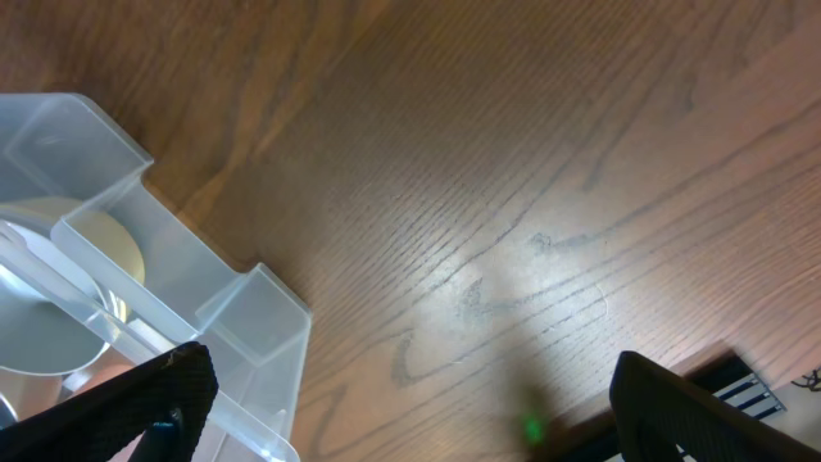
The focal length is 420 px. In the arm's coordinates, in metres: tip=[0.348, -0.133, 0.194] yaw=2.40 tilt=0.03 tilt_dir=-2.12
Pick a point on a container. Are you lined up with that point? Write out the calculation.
Container: pixel (107, 262)
Where the gripper would land: (410, 163)
Error right in the picture ≈ -0.156 m
Error up in the picture ≈ -0.029 m
Picture right, in the arm's axes = (cos(yaw), sin(yaw)) = (cos(2.40), sin(2.40)) = (-0.737, 0.675)
Picture up, in the arm's axes = (-sin(yaw), cos(yaw)) = (-0.675, -0.737)
Move = error right · picture right + error up · picture up = -0.156 · (-0.737, 0.675) + (-0.029) · (-0.675, -0.737) = (0.135, -0.084) m
Goal = tip + move = (0.348, -0.133) + (0.135, -0.084) = (0.483, -0.217) m
Length of the move = √(0.135² + (-0.084)²) = 0.159 m
Lined up (within 0.02 m)? 0.159 ≥ 0.02, so no
